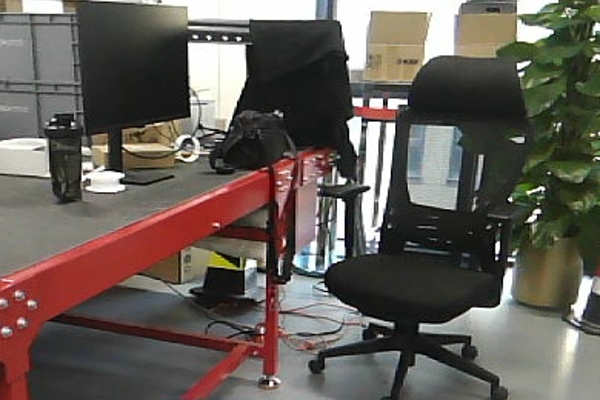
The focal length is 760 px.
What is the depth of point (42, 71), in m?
2.312
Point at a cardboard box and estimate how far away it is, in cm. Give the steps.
Location: (397, 33)
Edges: (368, 43), (424, 50)
Span in the image = sqrt((424 - 368)**2 + (50 - 43)**2) = 56 px
True span ~ 23.2 cm
Distance from the camera = focal length * true span / span in the image = 760 * 23.2 / 56 = 314.9 cm
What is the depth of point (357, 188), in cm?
253.7
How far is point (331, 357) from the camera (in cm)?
261.3
